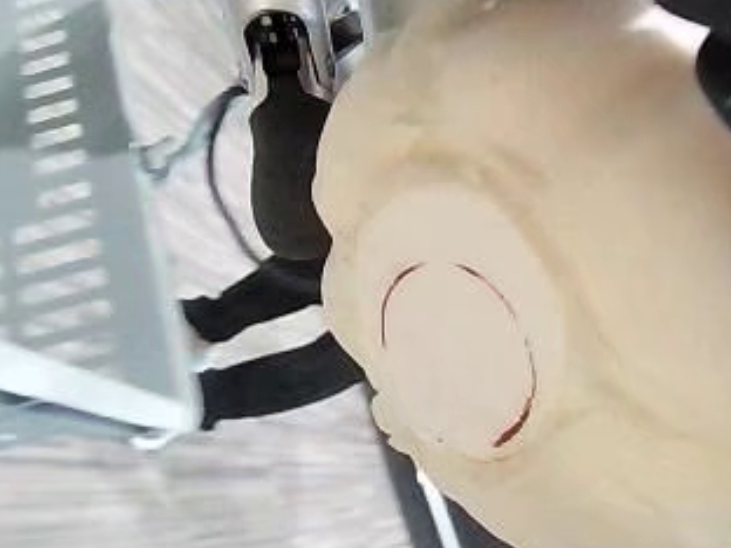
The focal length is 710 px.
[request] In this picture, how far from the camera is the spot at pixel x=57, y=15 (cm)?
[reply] The spot at pixel x=57, y=15 sits about 34.7 centimetres away.
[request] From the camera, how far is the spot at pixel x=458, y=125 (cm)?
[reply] Around 9.5 centimetres.
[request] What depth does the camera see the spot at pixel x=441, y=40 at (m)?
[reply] The depth is 0.098 metres.
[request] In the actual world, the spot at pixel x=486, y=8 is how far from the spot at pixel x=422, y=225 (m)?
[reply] Best guess: 0.031 metres.
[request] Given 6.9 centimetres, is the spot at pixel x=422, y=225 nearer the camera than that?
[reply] no
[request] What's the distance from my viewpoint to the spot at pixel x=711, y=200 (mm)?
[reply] Its depth is about 72 millimetres.
